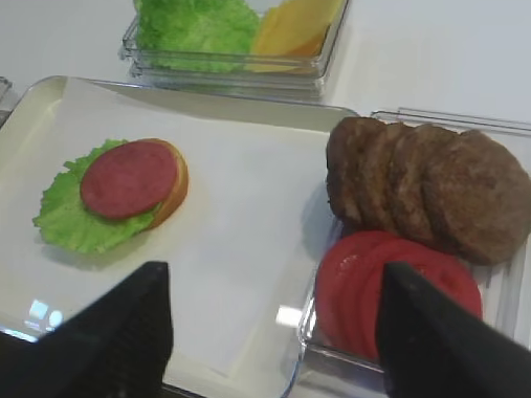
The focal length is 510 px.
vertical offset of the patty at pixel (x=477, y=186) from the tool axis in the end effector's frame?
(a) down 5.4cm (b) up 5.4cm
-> (a)
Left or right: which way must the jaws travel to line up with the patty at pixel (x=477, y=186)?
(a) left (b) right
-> (b)
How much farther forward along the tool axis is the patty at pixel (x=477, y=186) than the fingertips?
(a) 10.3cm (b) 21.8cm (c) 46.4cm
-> (b)
